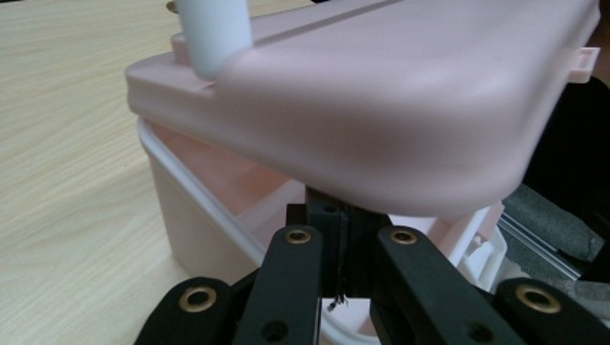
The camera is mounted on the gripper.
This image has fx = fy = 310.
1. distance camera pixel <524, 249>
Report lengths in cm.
118.8 cm, roughly.
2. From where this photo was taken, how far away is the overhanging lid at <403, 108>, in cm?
7.4 cm from the camera.
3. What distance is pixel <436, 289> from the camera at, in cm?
The camera is 5.6 cm from pixel <436, 289>.
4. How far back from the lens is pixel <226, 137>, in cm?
The camera is 11.0 cm from pixel <226, 137>.
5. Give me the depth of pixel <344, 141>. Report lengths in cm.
I'd say 8.5 cm.
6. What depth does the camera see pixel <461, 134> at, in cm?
It's about 7.4 cm away.
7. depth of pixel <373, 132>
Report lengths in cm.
Depth: 7.9 cm.
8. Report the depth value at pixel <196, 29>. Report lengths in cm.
It's about 8.5 cm away.
